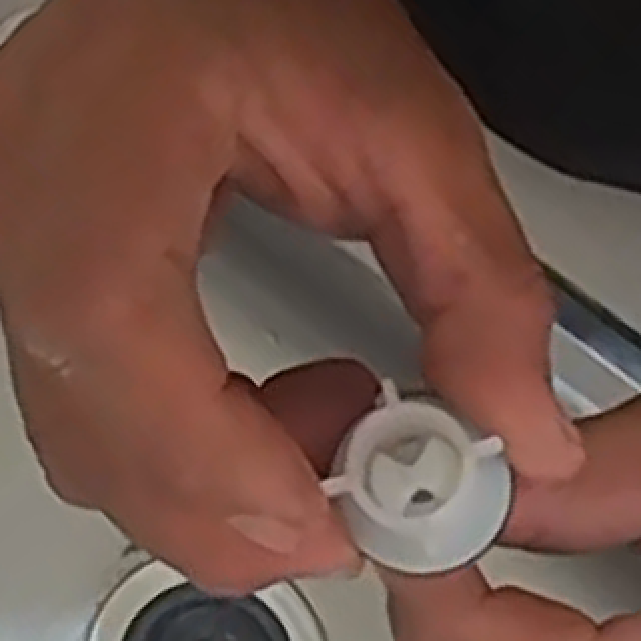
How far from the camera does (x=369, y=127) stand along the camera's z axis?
21.5 cm

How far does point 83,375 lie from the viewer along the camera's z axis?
171mm

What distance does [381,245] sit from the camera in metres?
0.227

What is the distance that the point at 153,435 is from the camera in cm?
17.2

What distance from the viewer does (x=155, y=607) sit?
0.639 metres

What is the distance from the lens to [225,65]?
0.635 ft

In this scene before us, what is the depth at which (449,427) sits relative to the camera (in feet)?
0.686

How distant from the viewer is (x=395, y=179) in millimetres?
215
